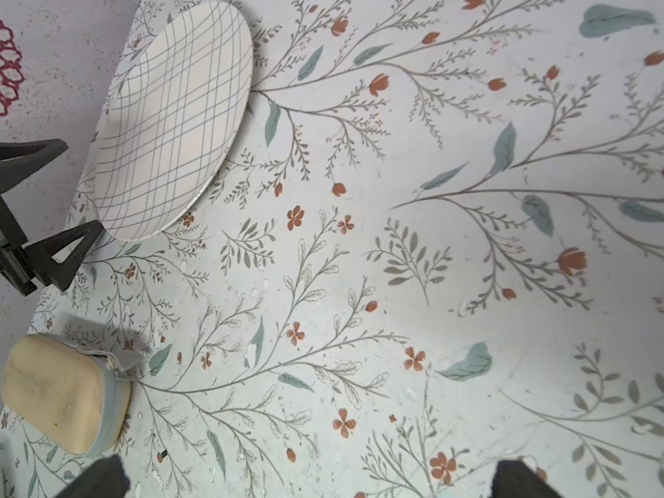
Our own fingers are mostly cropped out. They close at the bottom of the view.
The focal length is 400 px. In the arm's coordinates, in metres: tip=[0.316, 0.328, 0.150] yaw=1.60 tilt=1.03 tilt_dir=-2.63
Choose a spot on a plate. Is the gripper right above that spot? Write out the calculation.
Plate: at (176, 105)
Where the gripper would land: (475, 458)
Offset right in the image ≈ -0.254 m
Offset up in the image ≈ 0.317 m
Image right, in the arm's axes = (cos(yaw), sin(yaw)) = (cos(1.60), sin(1.60)) = (-0.029, 1.000)
Image up, in the arm's axes = (-sin(yaw), cos(yaw)) = (-1.000, -0.029)
Move = offset right × image right + offset up × image up = -0.254 × (-0.029, 1.000) + 0.317 × (-1.000, -0.029) = (-0.310, -0.263) m
Target = tip + move = (0.316, 0.328) + (-0.310, -0.263) = (0.006, 0.065) m
Distance to move = √((-0.310)² + (-0.263)²) = 0.407 m
Lined up (within 0.02 m)? 0.407 ≥ 0.02, so no
